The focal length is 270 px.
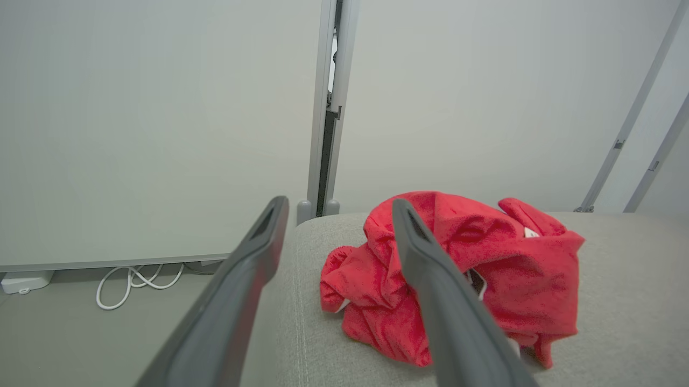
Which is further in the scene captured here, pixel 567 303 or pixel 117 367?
pixel 117 367

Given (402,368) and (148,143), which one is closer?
(402,368)

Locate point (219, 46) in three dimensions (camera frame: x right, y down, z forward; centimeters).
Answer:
(-25.3, -30.0, 53.7)

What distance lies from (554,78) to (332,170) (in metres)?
0.728

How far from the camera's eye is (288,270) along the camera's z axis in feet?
1.222

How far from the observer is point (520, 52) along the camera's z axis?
2.317 ft

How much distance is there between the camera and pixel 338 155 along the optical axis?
712mm

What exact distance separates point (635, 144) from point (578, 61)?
0.451 m

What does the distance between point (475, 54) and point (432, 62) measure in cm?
12.5

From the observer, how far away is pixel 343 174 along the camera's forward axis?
745 millimetres

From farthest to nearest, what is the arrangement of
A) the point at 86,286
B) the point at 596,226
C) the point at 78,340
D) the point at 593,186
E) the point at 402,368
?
1. the point at 593,186
2. the point at 86,286
3. the point at 78,340
4. the point at 596,226
5. the point at 402,368

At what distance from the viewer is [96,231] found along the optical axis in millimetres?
630

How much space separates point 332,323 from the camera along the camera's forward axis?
0.882 feet

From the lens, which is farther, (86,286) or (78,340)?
(86,286)

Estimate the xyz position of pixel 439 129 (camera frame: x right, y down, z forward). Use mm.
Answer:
(278, -179, 753)

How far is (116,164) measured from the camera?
579 millimetres

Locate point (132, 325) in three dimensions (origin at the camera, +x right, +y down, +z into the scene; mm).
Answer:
(-497, 319, 605)

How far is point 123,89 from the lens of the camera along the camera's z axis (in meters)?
0.524

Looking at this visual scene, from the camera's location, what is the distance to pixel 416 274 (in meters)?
0.083

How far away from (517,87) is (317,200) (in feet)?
2.198

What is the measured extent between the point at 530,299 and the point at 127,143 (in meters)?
0.740

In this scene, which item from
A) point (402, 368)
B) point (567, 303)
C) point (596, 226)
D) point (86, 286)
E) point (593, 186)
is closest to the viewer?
point (567, 303)

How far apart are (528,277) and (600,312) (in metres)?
0.213
